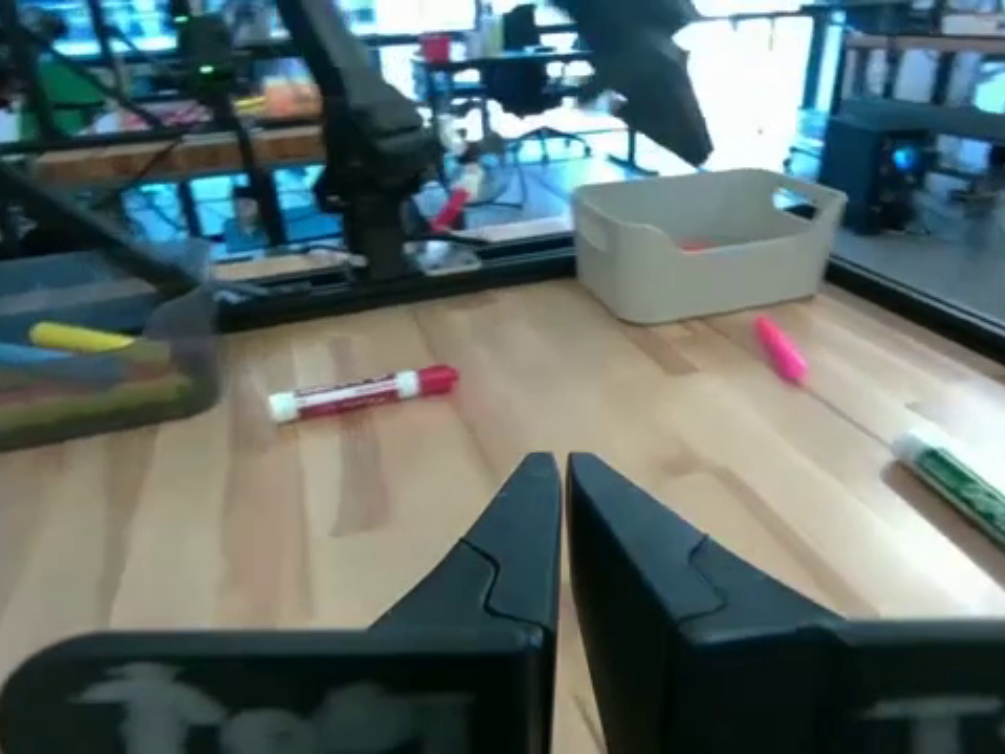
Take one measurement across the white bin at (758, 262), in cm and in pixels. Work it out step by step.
Actual span ~ 20.1 cm
Edges: (578, 259), (834, 230)
Span in pixels = sqrt((834 - 578)**2 + (259 - 230)**2) = 258 px
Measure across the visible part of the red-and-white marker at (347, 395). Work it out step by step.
Actual span ~ 11.8 cm
Edges: (271, 409), (457, 377)
Span in pixels = sqrt((457 - 271)**2 + (409 - 377)**2) = 189 px
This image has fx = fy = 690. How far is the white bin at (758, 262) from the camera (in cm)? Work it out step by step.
Distance = focal length * actual span / span in pixels = 690 * 20.1 / 258 = 53.8 cm
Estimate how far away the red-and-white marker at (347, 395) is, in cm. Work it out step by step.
Distance = focal length * actual span / span in pixels = 690 * 11.8 / 189 = 43.1 cm
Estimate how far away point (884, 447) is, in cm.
37.6
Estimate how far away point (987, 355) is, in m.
0.457
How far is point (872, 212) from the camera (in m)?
3.181
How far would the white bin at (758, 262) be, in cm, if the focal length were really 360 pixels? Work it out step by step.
Distance = focal length * actual span / span in pixels = 360 * 20.1 / 258 = 28.0 cm
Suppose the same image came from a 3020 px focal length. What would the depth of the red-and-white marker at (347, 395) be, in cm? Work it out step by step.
Distance = focal length * actual span / span in pixels = 3020 * 11.8 / 189 = 188.6 cm
